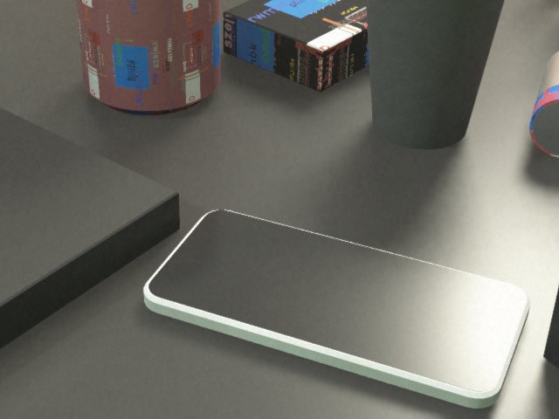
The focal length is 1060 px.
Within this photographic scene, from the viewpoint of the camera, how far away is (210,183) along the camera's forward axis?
1.667ft

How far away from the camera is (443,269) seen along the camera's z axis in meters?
0.444

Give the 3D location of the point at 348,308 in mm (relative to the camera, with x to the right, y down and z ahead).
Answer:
(27, 39, 421)

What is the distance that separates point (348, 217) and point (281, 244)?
4.6cm

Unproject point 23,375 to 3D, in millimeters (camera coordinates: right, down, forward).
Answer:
(-96, 63, 397)

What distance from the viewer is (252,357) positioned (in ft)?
1.341

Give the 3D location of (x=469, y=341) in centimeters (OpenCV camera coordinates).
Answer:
(7.2, 5.0, 40.7)

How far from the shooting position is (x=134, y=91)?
54.6 centimetres

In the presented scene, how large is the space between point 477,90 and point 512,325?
156mm

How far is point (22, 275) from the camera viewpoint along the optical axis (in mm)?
413

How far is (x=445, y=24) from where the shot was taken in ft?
1.607

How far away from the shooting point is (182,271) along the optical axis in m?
0.438

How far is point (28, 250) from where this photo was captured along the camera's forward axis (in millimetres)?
427

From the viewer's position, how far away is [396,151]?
1.759 ft
